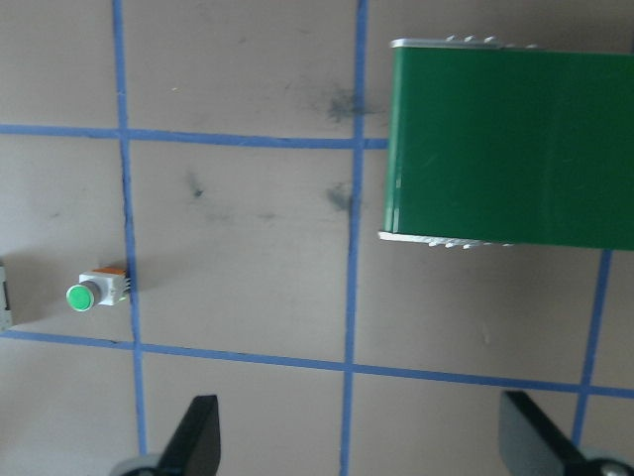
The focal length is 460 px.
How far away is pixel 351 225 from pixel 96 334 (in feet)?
1.06

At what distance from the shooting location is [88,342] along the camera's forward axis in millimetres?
534

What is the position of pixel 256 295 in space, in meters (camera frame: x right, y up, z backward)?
(-0.072, -0.064, -0.494)

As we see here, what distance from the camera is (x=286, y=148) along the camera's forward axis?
452 mm

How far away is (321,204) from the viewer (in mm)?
462

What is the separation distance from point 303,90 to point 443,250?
8.17 inches

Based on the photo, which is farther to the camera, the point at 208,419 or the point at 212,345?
the point at 212,345

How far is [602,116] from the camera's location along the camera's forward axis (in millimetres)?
349

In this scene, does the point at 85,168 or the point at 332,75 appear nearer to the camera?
the point at 332,75

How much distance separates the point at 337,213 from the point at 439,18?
0.20m

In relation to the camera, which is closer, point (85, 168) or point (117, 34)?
point (117, 34)

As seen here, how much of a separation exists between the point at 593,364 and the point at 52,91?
0.62m

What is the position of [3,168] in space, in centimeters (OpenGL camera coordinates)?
(-34.6, 7.3, -49.3)

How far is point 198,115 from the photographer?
1.492 feet

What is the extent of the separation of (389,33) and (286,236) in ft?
0.71

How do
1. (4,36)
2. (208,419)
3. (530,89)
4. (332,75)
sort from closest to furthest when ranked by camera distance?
1. (208,419)
2. (530,89)
3. (332,75)
4. (4,36)

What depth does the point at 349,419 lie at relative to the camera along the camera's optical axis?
1.695 feet

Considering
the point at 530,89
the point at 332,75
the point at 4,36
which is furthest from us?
the point at 4,36

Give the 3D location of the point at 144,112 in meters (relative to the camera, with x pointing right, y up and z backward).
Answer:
(-0.179, 0.123, -0.460)

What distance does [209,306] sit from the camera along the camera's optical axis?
503 mm

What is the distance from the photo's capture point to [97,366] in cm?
54.1

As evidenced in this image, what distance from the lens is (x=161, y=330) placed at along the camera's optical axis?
518 millimetres

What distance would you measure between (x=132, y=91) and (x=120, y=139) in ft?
0.16
